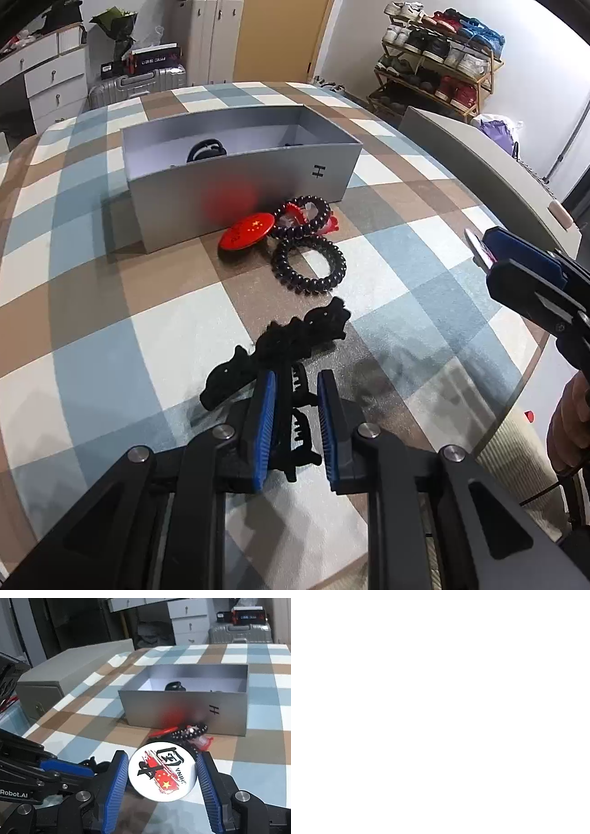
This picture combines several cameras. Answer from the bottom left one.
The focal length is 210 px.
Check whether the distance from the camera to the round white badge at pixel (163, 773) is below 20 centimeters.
Yes.
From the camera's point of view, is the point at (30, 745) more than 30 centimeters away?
No.
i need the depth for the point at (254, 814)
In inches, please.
2.4 inches.
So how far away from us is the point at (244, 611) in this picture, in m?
1.150 meters.
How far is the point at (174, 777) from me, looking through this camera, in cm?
11.5 centimeters.
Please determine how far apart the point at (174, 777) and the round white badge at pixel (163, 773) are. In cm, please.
0.7 centimeters.
